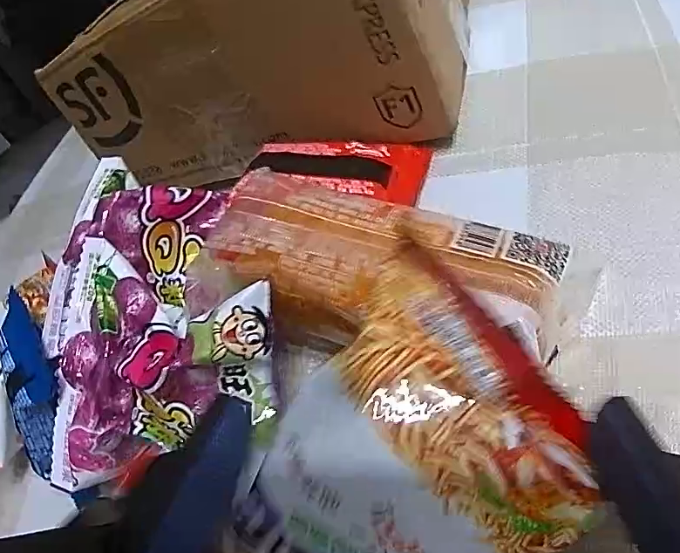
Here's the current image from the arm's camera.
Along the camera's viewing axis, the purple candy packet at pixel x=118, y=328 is 18 centimeters out.
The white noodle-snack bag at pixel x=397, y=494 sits 10 centimeters from the camera.
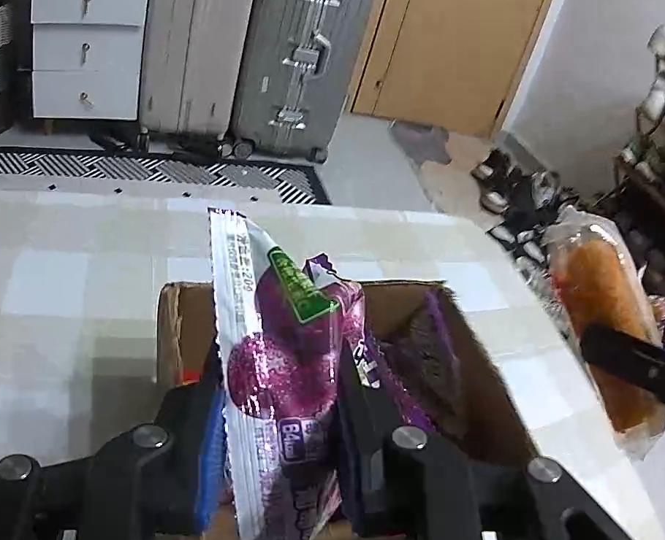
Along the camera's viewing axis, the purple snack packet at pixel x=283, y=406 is 10 centimeters out.
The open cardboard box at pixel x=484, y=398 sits 35 centimeters from the camera.
